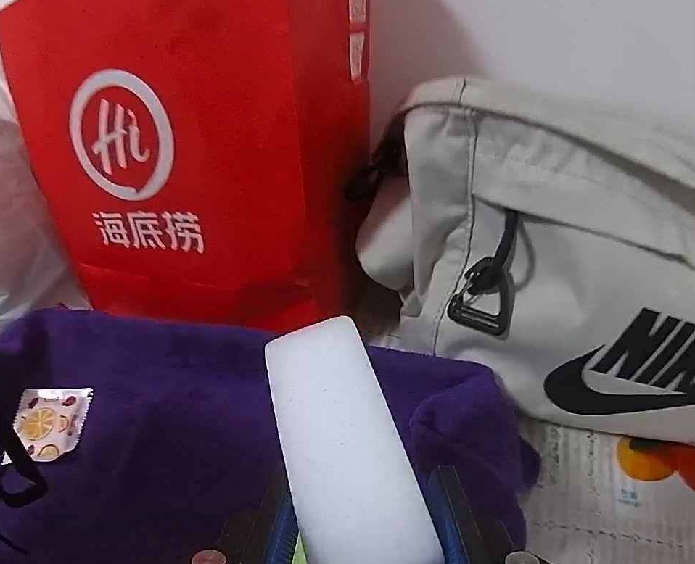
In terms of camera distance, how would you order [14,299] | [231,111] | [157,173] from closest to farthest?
[231,111] < [157,173] < [14,299]

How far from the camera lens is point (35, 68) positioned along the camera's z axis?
21.4 cm

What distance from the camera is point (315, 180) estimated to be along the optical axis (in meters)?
0.237

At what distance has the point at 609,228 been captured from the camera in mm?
182

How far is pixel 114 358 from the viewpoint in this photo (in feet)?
0.919

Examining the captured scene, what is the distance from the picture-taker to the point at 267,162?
21.9 centimetres

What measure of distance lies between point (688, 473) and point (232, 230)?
0.317 m

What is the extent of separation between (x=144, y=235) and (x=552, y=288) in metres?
0.243

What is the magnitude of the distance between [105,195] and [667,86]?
0.390 m

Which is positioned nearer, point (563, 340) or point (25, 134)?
point (563, 340)

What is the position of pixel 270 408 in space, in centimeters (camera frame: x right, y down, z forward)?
(-4.6, 7.4, 25.4)

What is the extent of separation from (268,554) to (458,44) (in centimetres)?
30.9

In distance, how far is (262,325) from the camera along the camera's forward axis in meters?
0.284

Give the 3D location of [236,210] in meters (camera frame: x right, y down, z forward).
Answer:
(-0.061, -0.041, 0.239)

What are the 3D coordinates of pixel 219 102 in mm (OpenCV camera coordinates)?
(-63, -91, 204)

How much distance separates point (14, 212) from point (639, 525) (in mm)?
497

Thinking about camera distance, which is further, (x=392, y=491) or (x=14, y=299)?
(x=14, y=299)

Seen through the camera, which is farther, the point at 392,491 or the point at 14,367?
the point at 14,367

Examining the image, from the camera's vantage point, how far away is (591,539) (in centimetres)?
17.9

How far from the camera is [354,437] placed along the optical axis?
103 millimetres

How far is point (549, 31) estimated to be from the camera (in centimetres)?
24.8

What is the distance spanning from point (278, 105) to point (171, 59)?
2.50 inches

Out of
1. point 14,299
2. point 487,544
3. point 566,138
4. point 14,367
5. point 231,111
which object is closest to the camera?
point 487,544
